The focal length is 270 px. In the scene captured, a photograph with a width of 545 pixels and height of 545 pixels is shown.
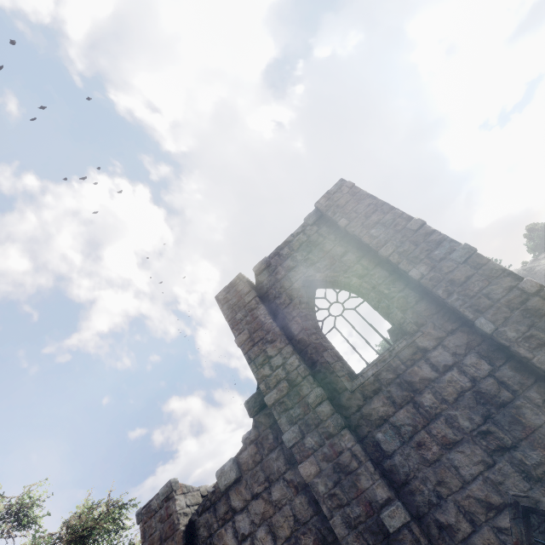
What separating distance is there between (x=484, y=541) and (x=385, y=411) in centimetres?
217

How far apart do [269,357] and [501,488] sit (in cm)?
495

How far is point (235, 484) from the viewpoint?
6594 mm

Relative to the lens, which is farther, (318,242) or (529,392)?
(318,242)

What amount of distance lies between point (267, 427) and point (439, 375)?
4159 millimetres

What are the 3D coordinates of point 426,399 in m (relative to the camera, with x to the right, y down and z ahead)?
(3.10, 2.57, 5.50)

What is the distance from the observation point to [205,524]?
21.4 feet

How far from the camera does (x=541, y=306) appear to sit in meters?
5.07

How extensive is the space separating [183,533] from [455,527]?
5851 mm

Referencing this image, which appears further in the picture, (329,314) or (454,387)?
(329,314)

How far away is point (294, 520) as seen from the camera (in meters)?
5.66

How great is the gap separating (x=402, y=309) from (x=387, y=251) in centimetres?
152

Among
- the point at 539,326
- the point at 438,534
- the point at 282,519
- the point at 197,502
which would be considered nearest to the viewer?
the point at 438,534

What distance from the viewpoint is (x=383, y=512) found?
4766 mm

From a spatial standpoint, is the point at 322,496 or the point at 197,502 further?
the point at 197,502

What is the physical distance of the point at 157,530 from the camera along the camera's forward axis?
6.78 metres

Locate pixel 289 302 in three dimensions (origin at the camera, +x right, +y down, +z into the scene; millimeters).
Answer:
(503, 915, 8250)

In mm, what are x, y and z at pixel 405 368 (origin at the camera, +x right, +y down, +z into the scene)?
(2904, 2087, 5938)

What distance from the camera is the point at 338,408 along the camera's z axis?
621 cm

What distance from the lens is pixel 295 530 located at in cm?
557

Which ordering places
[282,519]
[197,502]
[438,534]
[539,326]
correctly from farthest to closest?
[197,502]
[282,519]
[539,326]
[438,534]

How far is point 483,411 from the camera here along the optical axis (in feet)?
16.4

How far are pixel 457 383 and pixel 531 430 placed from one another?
3.82 feet
